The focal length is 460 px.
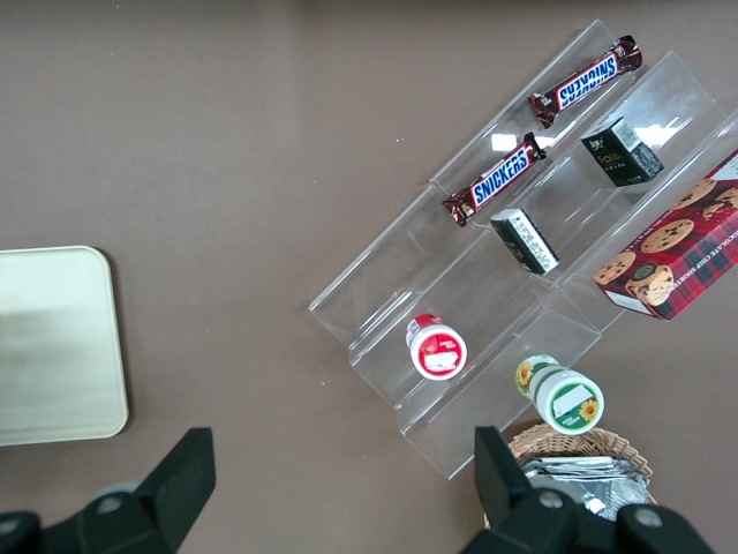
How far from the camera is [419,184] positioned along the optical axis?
0.592 meters

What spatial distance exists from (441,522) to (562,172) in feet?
1.658

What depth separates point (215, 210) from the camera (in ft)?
1.917

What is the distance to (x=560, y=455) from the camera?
1.993 ft

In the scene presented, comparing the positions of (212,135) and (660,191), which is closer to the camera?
(660,191)

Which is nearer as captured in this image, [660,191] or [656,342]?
[660,191]

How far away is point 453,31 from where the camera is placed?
1.879ft

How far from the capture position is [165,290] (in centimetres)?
59.4

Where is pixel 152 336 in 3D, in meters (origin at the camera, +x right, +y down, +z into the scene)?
(-0.292, 0.082, 0.601)

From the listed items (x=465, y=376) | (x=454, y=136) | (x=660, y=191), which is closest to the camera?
(x=660, y=191)

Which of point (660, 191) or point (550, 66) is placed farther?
point (550, 66)

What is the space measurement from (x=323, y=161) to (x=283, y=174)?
0.054 meters

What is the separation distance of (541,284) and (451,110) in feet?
0.812

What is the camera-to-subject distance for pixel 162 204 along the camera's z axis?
0.581m

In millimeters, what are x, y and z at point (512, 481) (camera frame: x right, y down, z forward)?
(32, 49, 109)

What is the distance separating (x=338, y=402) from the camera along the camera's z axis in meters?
0.620

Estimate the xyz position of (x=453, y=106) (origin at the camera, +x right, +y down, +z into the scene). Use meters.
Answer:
(0.099, -0.212, 0.583)

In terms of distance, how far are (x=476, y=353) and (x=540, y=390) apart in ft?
0.598

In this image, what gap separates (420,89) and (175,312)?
0.425 meters

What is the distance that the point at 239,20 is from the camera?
21.96 inches

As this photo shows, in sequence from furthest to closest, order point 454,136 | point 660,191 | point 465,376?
point 454,136 → point 465,376 → point 660,191

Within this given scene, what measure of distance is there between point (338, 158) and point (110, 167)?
0.283 metres

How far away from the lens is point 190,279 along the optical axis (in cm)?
59.4
